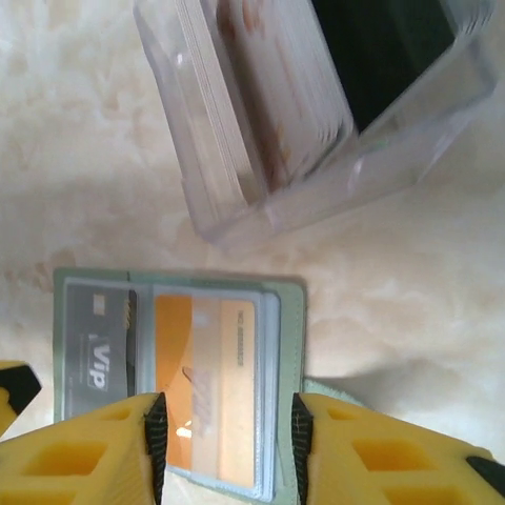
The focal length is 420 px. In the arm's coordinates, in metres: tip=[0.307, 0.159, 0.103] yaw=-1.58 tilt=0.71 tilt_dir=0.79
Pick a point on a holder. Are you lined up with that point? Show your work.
Holder: at (290, 317)
Spot straight below the gripper: (344, 345)
Offset right in the picture ≈ -0.022 m
Offset up in the picture ≈ 0.012 m
Picture right, in the arm's axes = (cos(yaw), sin(yaw)) = (cos(-1.58), sin(-1.58)) = (-0.009, -1.000)
Picture up, in the arm's axes = (-sin(yaw), cos(yaw)) = (1.000, -0.009)
Move = offset right * picture right + offset up * picture up = -0.022 * (-0.009, -1.000) + 0.012 * (1.000, -0.009) = (0.012, 0.022) m
Target = tip + move = (0.307, 0.159) + (0.012, 0.022) = (0.319, 0.181) m
Length of the move = sqrt(0.012^2 + 0.022^2) = 0.025 m
Lined up (within 0.02 m)? 0.025 >= 0.02, so no
